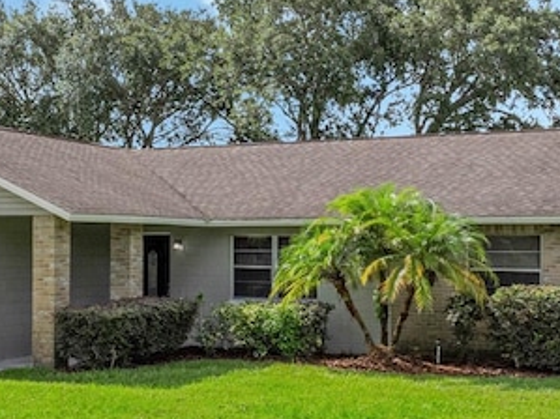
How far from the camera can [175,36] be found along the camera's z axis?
35.6 meters

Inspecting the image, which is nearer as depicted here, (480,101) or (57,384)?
(57,384)

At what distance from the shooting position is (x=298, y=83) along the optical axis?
3412 cm

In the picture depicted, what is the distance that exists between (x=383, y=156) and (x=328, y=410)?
9.39 meters

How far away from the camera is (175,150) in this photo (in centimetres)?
2161

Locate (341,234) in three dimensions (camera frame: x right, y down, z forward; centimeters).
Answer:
(88, 36, 1372)

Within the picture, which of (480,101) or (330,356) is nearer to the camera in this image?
(330,356)

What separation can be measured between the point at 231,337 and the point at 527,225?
505 cm

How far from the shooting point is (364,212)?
1384 centimetres

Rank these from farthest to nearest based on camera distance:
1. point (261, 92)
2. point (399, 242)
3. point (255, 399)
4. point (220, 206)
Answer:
point (261, 92) > point (220, 206) > point (399, 242) > point (255, 399)

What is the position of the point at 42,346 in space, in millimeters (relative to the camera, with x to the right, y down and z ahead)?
(-3524, 2040, 13918)

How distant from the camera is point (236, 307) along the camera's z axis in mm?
14965

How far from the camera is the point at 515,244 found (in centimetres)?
1552

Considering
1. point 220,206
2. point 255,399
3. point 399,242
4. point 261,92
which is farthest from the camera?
point 261,92

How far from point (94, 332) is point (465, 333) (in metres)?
5.56

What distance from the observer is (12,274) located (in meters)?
15.6

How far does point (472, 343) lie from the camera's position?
50.4 ft

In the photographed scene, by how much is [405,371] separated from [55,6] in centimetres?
2741

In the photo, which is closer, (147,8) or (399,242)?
(399,242)

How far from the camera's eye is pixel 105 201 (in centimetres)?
1498

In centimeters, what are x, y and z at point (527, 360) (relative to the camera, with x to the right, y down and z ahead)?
(350, 214, 1386)

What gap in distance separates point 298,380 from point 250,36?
76.9 ft

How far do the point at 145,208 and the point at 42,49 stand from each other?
22.8 metres
